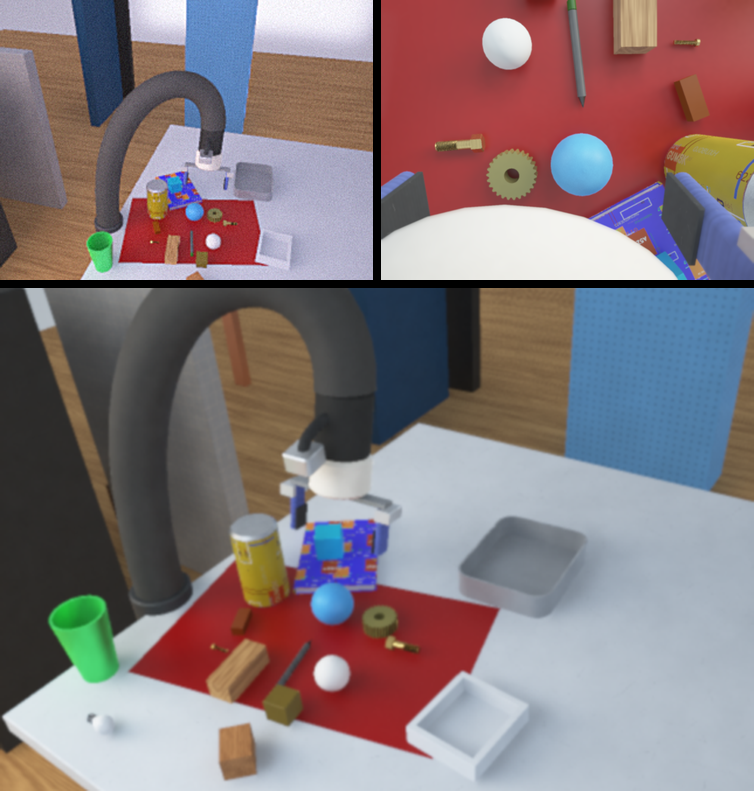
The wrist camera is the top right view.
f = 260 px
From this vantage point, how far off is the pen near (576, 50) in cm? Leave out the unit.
25.1
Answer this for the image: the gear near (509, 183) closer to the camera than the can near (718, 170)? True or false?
False
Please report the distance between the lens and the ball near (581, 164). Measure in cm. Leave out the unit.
21.4
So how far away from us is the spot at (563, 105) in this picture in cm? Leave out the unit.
26.4
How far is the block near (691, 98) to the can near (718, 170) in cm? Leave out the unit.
9.6
